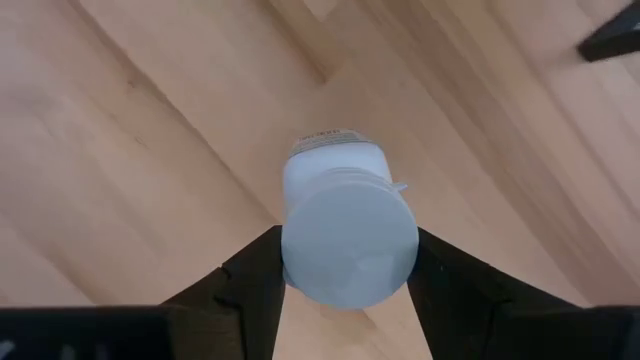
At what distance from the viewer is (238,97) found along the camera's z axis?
18.6cm

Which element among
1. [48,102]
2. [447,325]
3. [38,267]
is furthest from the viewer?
[38,267]

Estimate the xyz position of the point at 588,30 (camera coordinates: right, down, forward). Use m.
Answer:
(0.141, -0.079, 0.167)

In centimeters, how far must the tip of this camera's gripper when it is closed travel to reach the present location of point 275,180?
9.5

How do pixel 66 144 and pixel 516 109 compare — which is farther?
pixel 66 144

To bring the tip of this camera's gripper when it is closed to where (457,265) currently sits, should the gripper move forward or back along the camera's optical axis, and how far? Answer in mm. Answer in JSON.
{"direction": "back", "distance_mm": 34}

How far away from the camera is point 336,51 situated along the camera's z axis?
0.177 meters

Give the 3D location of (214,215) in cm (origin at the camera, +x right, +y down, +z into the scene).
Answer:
(-6.4, 2.1, 20.2)

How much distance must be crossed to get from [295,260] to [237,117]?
120 millimetres

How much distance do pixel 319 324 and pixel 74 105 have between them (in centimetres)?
20.3

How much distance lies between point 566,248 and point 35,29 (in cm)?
33.6

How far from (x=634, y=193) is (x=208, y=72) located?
9.90 inches

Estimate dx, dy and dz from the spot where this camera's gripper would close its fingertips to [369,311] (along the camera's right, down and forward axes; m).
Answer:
(0.023, 0.065, 0.099)

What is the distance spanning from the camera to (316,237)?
0.092 meters

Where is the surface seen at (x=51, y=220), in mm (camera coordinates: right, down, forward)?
(-173, 25, 210)

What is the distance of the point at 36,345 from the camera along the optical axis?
36 mm

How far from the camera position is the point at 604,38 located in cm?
15.7

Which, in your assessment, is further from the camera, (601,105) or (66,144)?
(66,144)

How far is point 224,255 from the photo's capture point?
20.7cm

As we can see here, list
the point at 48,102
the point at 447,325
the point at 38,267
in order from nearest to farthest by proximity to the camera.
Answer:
the point at 447,325, the point at 48,102, the point at 38,267

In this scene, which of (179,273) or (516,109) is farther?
(179,273)

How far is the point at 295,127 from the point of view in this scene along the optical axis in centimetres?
18.8

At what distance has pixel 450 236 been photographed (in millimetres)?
195

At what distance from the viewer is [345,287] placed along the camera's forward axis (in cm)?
9.5

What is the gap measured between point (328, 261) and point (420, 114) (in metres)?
0.120

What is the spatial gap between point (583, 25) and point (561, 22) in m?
0.011

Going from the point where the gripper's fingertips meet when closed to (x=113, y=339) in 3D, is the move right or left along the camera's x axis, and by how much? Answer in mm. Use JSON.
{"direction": "left", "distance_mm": 33}
